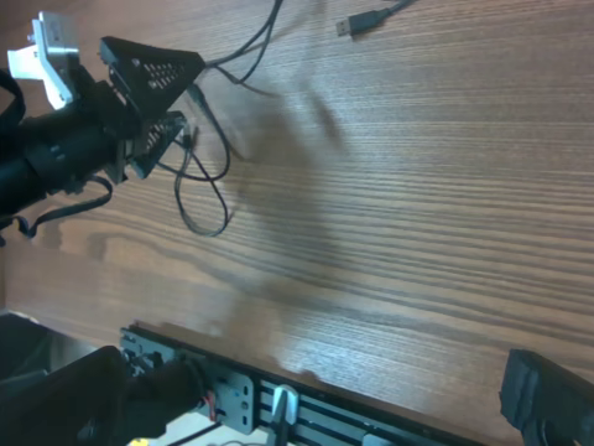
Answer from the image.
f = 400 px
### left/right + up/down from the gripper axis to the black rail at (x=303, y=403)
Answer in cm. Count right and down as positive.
(-1.8, 26.5)

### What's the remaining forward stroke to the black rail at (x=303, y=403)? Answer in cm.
22.1

